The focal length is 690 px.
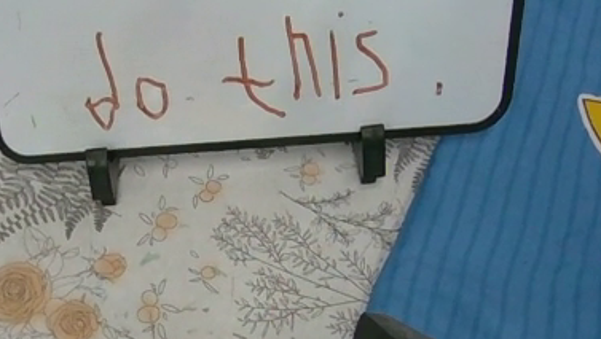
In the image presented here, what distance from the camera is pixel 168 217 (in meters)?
0.409

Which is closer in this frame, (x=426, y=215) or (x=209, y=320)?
(x=209, y=320)

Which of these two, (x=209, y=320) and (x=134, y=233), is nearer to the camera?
(x=209, y=320)

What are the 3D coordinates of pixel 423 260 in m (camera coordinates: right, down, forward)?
(0.064, 0.050, 0.390)

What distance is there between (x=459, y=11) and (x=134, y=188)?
0.207 m

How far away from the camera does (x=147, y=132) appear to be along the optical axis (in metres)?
0.400

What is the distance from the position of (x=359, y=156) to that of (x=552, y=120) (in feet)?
0.394

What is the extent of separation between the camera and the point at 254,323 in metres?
0.376

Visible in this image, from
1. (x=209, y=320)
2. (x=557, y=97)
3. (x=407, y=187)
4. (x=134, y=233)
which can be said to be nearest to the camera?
(x=209, y=320)

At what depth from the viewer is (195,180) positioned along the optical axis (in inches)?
16.74

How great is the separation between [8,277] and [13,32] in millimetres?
140

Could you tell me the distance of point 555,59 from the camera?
48.2cm

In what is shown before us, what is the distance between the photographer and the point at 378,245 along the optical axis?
16.12 inches

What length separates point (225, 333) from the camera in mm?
371

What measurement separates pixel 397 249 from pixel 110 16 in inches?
8.00

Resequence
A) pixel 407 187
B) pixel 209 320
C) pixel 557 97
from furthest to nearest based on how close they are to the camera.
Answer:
pixel 557 97
pixel 407 187
pixel 209 320

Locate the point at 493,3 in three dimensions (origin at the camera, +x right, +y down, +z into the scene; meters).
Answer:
(0.097, -0.085, 0.399)

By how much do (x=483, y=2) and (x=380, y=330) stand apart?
0.295 m

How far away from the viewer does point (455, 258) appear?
39.2 cm

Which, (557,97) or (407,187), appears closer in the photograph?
(407,187)

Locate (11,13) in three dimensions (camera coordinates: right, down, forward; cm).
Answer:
(-15.8, -8.7, 36.7)

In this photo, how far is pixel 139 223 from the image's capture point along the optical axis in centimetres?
40.6

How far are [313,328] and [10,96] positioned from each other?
0.713 ft
